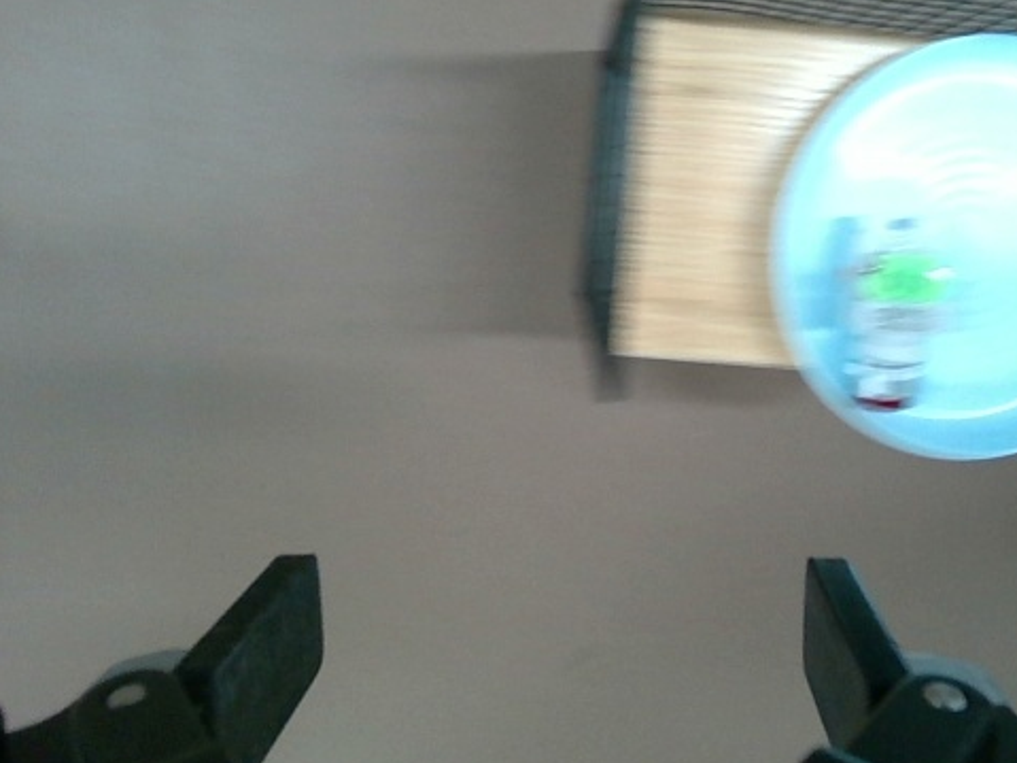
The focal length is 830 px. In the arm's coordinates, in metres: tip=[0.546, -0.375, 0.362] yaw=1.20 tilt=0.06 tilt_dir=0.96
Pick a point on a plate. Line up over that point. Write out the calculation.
Plate: pixel (981, 266)
Where the gripper would land: (564, 331)
Gap right in the picture ≈ 0.192 m
Gap up in the picture ≈ 0.048 m
Picture right, in the arm's axes = (cos(yaw), sin(yaw)) = (cos(1.20), sin(1.20)) = (0.362, 0.932)
Picture up, in the arm's axes = (-sin(yaw), cos(yaw)) = (-0.932, 0.362)
Move = gap right · picture right + gap up · picture up = 0.192 · (0.362, 0.932) + 0.048 · (-0.932, 0.362) = (0.025, 0.196) m
Goal = tip + move = (0.546, -0.375) + (0.025, 0.196) = (0.571, -0.179) m
Length of the move = √(0.025² + 0.196²) = 0.198 m
Lined up before moving (within 0.02 m)? 0.198 ≥ 0.02, so no
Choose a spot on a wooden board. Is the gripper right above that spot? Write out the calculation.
Wooden board: pixel (727, 100)
Where the gripper would land: (564, 331)
Gap right in the picture ≈ 0.074 m
Gap up in the picture ≈ 0.123 m
Picture right, in the arm's axes = (cos(yaw), sin(yaw)) = (cos(1.20), sin(1.20)) = (0.362, 0.932)
Picture up, in the arm's axes = (-sin(yaw), cos(yaw)) = (-0.932, 0.362)
Move = gap right · picture right + gap up · picture up = 0.074 · (0.362, 0.932) + 0.123 · (-0.932, 0.362) = (-0.088, 0.113) m
Goal = tip + move = (0.546, -0.375) + (-0.088, 0.113) = (0.458, -0.262) m
Length of the move = √((-0.088)² + 0.113²) = 0.143 m
Lined up (within 0.02 m)? 0.143 ≥ 0.02, so no
